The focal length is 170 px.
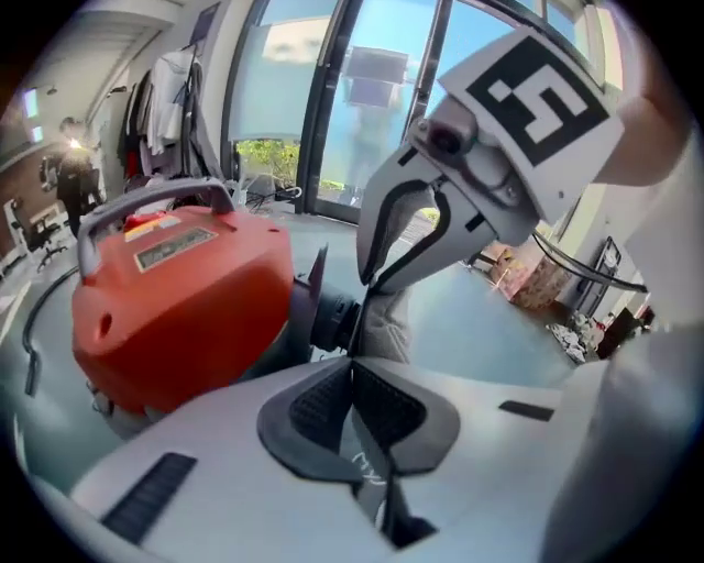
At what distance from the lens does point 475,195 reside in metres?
0.076

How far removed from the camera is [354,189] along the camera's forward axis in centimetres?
123.5

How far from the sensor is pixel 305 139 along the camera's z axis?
3.384 ft

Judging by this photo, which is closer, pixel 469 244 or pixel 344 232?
pixel 469 244

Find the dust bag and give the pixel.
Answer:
(386, 331)

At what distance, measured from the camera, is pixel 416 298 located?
2.705ft

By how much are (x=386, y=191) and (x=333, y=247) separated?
0.920m

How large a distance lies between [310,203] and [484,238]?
1.482m

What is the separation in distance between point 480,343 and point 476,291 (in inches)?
18.92

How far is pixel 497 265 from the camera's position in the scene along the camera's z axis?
1201 mm

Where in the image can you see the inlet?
(333, 321)

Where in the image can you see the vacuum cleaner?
[176, 296]

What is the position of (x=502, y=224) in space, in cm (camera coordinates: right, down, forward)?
(8.7, -3.2, 7.4)

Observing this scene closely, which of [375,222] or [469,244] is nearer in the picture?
[469,244]

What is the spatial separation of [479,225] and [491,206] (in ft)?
0.045

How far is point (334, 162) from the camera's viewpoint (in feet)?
3.727

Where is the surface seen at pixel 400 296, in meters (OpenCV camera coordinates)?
(0.040, 0.013, 0.131)

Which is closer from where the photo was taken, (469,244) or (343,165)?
(469,244)

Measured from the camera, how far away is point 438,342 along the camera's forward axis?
0.635m

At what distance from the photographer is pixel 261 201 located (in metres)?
1.168
